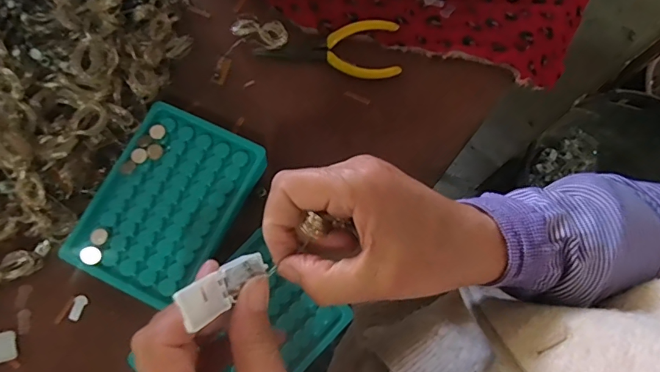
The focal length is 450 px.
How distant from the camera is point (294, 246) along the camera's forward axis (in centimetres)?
24.2

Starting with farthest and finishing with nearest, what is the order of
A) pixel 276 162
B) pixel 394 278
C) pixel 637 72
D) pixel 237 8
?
pixel 637 72 → pixel 237 8 → pixel 276 162 → pixel 394 278

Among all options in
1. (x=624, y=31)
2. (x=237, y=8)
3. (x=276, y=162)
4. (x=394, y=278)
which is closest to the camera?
(x=394, y=278)

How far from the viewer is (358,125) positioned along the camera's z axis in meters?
0.364

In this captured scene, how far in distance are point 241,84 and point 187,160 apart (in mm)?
84

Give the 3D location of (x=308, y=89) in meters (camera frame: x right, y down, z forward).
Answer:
(-0.018, -0.081, 0.376)

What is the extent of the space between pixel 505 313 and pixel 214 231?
7.91 inches

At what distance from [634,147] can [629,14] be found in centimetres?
65.6

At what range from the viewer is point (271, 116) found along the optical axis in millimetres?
370

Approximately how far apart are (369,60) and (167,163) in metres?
0.187

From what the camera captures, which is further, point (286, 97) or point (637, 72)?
point (637, 72)

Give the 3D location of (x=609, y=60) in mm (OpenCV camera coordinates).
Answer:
(356, -160, 571)

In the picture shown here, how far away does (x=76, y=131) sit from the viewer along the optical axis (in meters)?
0.313

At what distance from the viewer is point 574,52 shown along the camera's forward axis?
59.8cm

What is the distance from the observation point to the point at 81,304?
32.8 centimetres

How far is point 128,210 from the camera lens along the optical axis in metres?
0.324

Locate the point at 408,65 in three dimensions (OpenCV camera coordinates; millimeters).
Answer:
(68, -103, 384)

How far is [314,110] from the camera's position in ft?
1.213

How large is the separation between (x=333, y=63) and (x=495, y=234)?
0.680ft

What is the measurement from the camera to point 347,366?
0.411 metres

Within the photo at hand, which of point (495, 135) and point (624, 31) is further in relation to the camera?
point (495, 135)

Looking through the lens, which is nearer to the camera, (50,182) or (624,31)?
(50,182)

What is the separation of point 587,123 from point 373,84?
2.856 ft
